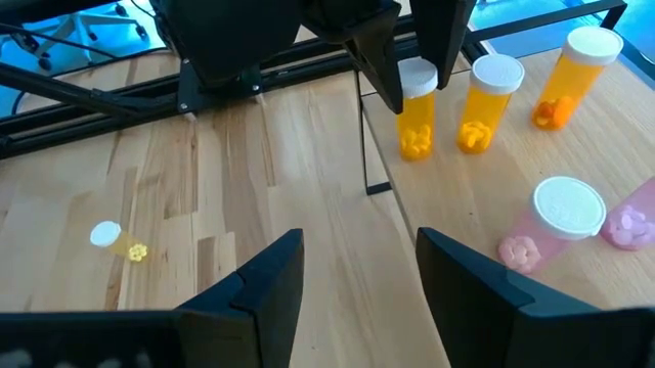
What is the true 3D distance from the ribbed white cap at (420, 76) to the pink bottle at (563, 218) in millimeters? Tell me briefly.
Around 101mm, point to point.

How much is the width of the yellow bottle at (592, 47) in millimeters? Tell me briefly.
25mm wide.

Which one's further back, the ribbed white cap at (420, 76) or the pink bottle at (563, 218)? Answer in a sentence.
The farther one is the ribbed white cap.

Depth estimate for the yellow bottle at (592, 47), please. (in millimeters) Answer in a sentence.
It's about 181mm away.

